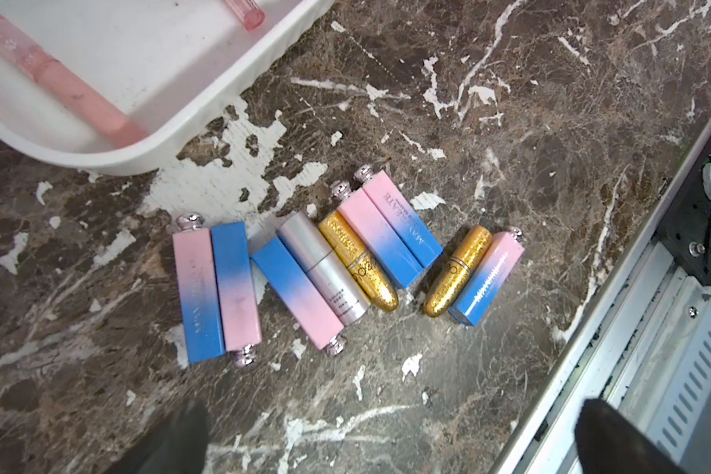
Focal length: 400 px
Q: To keep clear of the gold lipstick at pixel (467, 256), should the operator jog the gripper to the right or left, as seen in the camera image?
A: left
Q: If the gold lipstick were dragged vertically to the bottom of the photo, would the bottom-left quarter contain it?
A: no
